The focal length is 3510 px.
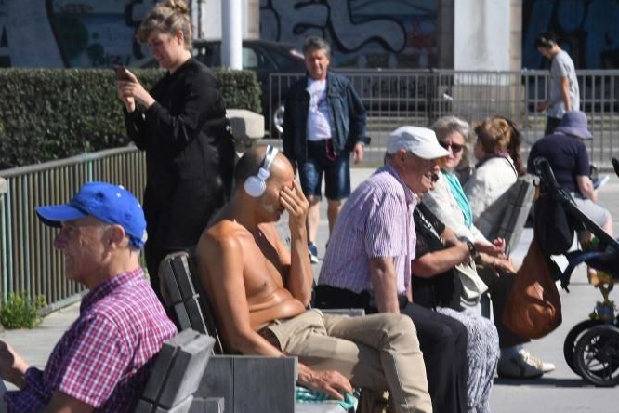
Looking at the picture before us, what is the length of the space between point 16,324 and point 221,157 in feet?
16.6

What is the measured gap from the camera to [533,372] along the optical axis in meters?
19.8

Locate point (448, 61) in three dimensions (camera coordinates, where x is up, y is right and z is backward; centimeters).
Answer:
(269, 259, -6533)

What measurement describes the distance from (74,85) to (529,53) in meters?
45.4

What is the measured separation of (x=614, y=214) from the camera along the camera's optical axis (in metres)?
35.9

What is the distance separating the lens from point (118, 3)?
252 feet

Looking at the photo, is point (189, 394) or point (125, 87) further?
point (125, 87)

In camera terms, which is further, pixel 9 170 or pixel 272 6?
pixel 272 6

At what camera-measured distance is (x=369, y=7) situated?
77295mm

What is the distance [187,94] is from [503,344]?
4.05 metres

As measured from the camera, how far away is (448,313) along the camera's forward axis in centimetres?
1616

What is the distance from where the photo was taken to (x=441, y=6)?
215 feet

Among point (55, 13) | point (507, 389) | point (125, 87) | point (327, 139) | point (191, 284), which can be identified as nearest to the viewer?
point (191, 284)

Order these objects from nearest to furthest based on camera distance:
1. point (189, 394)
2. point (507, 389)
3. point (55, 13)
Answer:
point (189, 394)
point (507, 389)
point (55, 13)

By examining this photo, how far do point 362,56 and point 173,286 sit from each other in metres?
65.1

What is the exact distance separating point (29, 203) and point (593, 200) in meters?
4.63

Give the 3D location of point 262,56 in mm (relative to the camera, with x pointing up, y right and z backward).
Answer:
(2418, -756, -56569)

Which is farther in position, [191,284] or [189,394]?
[191,284]

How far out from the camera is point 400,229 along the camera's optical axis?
581 inches

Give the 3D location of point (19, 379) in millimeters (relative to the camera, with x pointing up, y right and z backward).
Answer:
(-492, -826, -10018)

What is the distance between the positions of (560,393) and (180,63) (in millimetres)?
3783

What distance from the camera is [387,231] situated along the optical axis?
14630mm

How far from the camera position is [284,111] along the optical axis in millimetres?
28435
